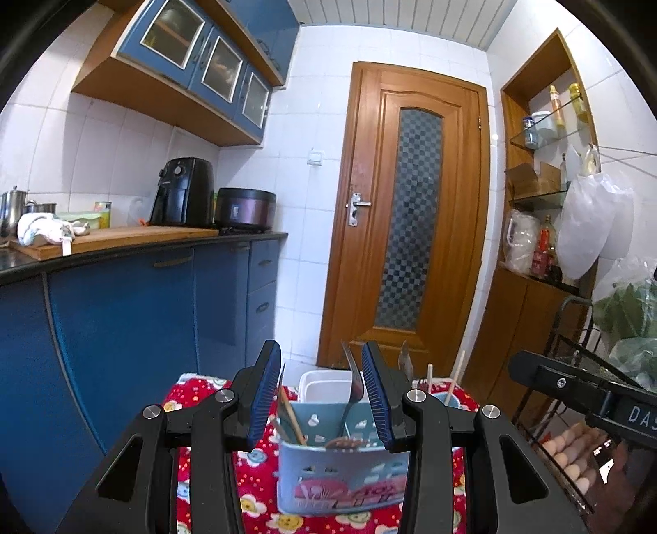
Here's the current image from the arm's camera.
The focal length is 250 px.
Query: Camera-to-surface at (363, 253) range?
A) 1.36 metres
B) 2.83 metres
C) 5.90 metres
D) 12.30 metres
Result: A) 1.36 metres
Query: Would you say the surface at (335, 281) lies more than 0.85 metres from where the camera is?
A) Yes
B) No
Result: A) Yes
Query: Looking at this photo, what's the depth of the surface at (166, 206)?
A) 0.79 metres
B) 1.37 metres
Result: A) 0.79 metres
